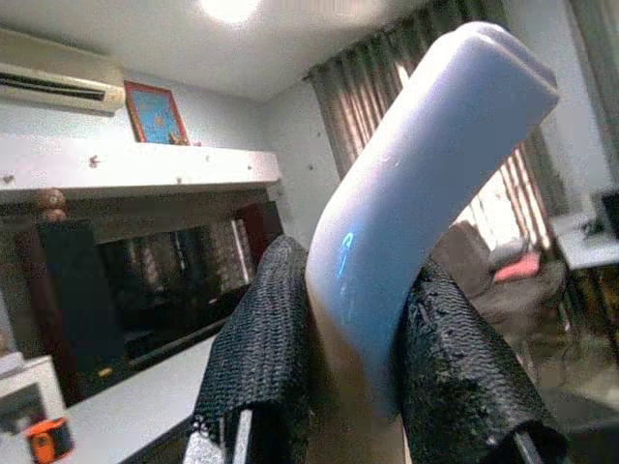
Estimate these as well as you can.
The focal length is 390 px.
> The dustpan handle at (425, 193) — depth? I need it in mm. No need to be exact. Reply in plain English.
70 mm, roughly.
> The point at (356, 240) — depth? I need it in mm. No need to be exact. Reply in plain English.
70 mm, roughly.
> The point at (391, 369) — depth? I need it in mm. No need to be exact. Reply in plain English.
72 mm, roughly.
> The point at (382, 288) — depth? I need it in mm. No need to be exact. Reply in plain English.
69 mm, roughly.
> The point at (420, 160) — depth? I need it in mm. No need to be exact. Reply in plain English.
69 mm, roughly.
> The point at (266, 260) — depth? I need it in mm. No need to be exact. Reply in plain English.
84 mm, roughly.
